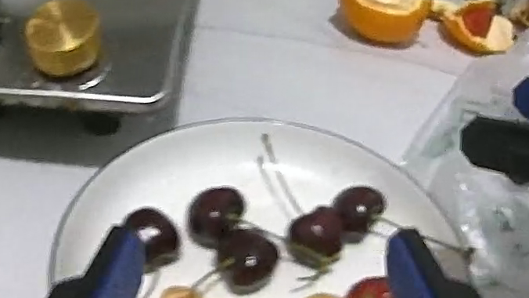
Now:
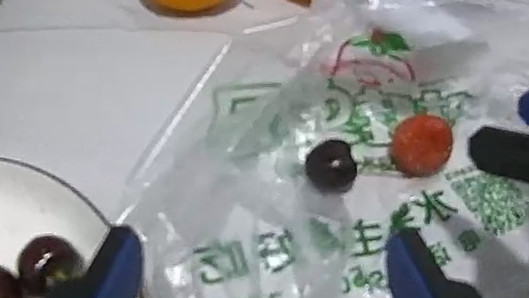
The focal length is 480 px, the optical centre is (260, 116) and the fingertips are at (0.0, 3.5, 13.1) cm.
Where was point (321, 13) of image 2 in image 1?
[526, 57]
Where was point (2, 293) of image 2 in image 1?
[334, 228]
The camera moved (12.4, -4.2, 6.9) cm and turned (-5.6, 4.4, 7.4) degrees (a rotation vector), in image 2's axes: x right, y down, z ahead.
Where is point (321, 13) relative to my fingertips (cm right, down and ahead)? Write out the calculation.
Match in image 1: (526, 57)
Lens distortion: too large to triangulate
Depth ≈ 23.4 cm
Right of the camera = (x - centre x) × depth / focal length = (321 - 260) × 23.4 / 480 = 3.0 cm
Down from the camera = (y - centre y) × depth / focal length = (13 - 116) × 23.4 / 480 = -5.0 cm
Offset = (right, down, depth) - fingertips = (3.0, -5.0, 23.4) - (0.0, 3.5, 13.1) = (3.0, -8.5, 10.3) cm
Between the fingers? no
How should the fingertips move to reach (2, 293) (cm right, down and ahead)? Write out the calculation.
Match in image 1: (334, 228)
Lens distortion: too large to triangulate
Depth ≈ 15.8 cm
Right of the camera ≈ -10.0 cm
Down from the camera ≈ 6.9 cm
Offset = (right, down, depth) - fingertips = (-10.0, 6.9, 15.8) - (0.0, 3.5, 13.1) = (-10.0, 3.4, 2.7) cm
Between the fingers? no
